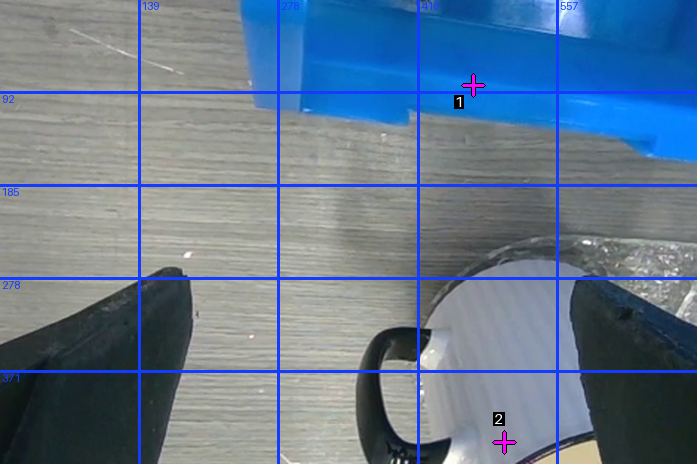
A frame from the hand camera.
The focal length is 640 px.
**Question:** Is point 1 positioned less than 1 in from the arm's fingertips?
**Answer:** nope

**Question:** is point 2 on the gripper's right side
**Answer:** yep

